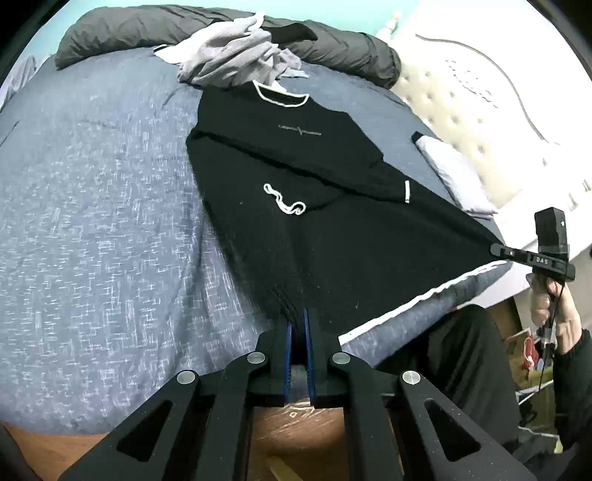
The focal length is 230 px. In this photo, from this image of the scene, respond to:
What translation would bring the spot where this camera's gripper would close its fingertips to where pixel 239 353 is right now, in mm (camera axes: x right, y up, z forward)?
(-57, -70, 77)

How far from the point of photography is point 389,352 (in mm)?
278

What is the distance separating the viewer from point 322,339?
89mm

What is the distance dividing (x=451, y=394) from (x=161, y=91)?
0.839 m

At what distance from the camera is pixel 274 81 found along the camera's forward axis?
547 millimetres

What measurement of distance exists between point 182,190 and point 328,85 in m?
0.773

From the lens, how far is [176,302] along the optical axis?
20.5 centimetres

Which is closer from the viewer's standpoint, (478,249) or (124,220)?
(124,220)

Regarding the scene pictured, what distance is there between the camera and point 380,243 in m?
0.234

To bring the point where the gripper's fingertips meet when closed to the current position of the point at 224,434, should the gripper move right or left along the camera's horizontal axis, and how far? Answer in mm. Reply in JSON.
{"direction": "left", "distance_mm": 18}

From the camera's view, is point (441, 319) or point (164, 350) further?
point (441, 319)

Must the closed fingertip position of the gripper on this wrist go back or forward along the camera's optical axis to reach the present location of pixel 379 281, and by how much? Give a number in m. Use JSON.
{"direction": "forward", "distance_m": 0.065}

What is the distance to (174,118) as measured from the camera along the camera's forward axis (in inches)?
13.09

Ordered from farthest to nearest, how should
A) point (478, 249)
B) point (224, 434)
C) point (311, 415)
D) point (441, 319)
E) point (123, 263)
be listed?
point (311, 415)
point (441, 319)
point (478, 249)
point (123, 263)
point (224, 434)

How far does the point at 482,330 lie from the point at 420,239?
0.236 meters

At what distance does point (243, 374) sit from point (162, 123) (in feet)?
1.436

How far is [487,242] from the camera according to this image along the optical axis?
25.4cm

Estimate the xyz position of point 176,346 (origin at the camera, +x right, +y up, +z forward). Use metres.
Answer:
(-0.117, -0.094, 0.183)

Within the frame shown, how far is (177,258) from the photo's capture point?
23.0 centimetres

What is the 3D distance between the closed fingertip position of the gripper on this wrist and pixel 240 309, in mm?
120

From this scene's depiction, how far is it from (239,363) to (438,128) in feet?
3.955

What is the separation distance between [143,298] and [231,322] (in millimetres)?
98

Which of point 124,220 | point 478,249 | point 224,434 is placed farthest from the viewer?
point 478,249

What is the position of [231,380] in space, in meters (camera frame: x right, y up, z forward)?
(-0.021, -0.043, 0.063)

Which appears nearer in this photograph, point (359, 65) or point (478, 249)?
point (478, 249)

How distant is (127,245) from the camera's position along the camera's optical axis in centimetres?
21.2

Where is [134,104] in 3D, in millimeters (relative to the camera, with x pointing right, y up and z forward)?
(-344, 309, 311)
